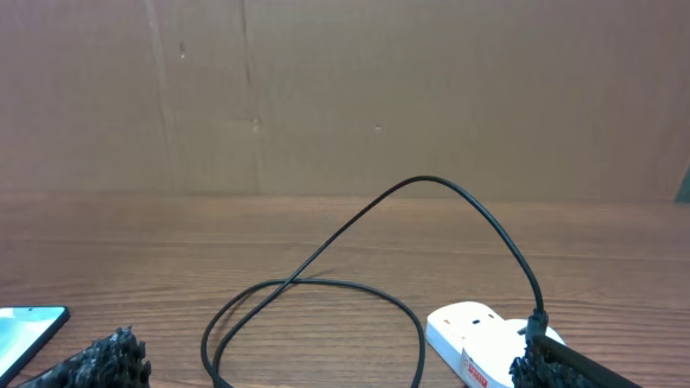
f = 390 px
**To hold on to the phone at (10, 338) for as long as possible while panning, which way should the camera go, left or right?**
left

**Once the picture is given a quarter turn to the left, is the socket at (472, 344) positioned higher or lower than the phone at (10, 338)?**
higher

**To blur out the socket at (472, 344) for privacy, which half of the image can stay sharp, right or left?**
left

